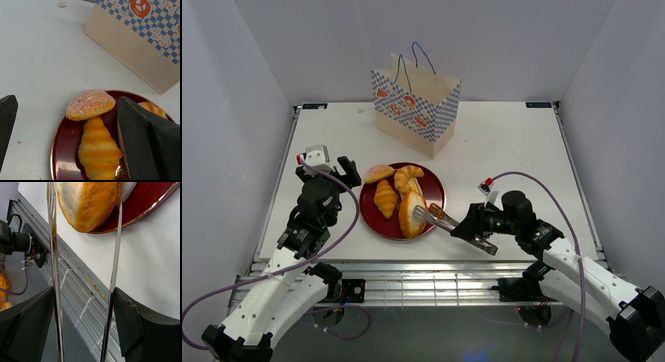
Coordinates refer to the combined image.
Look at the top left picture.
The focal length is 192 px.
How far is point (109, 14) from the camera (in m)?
0.463
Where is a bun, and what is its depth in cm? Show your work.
Position in the image: (90, 104)
Opposite edges: (65, 111), (111, 96)
Apparent size = √((111 - 65)² + (111 - 96)²) = 48 px
True size ≈ 9.7 cm
Depth = focal length · true size / apparent size = 192 · 9.7 / 48 = 38.8 cm
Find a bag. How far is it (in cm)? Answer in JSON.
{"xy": [164, 13], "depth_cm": 37.6}
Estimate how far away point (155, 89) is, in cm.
50.5
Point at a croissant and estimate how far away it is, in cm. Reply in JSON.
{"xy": [99, 153], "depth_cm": 34.4}
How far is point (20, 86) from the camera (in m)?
0.440
